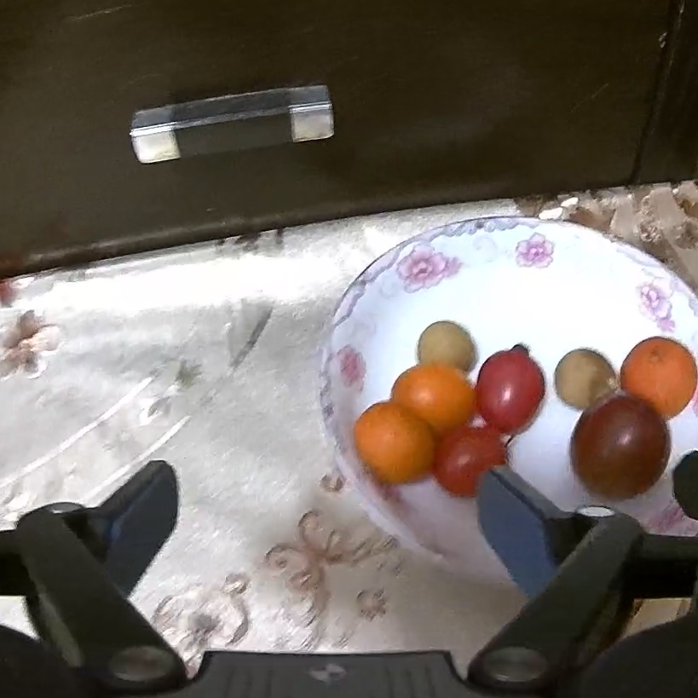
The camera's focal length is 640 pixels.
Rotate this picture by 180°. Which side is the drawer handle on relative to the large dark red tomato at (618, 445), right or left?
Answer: Right
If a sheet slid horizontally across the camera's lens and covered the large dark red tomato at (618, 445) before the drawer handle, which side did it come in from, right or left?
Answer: Right
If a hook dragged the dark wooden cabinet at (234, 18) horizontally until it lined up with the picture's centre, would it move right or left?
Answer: Right
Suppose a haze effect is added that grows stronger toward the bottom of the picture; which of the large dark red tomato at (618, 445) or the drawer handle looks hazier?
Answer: The large dark red tomato
